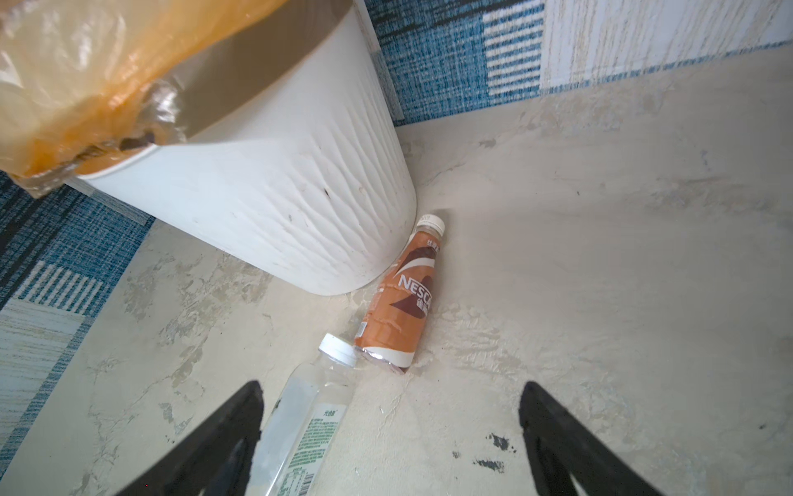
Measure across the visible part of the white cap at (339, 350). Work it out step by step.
Physical size ≈ 3.8 cm
Edge pixels: (322, 341), (356, 359)
Size in pixels = √((356 − 322)² + (359 − 341)²) = 38 px
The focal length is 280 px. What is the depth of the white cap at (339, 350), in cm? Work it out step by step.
Depth = focal length × physical size / size in pixels = 280 × 3.8 / 38 = 28.0 cm
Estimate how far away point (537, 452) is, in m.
0.09
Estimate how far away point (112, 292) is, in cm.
56.7
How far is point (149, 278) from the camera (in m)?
0.54
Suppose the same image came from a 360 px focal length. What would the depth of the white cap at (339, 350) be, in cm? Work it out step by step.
Depth = focal length × physical size / size in pixels = 360 × 3.8 / 38 = 36.0 cm
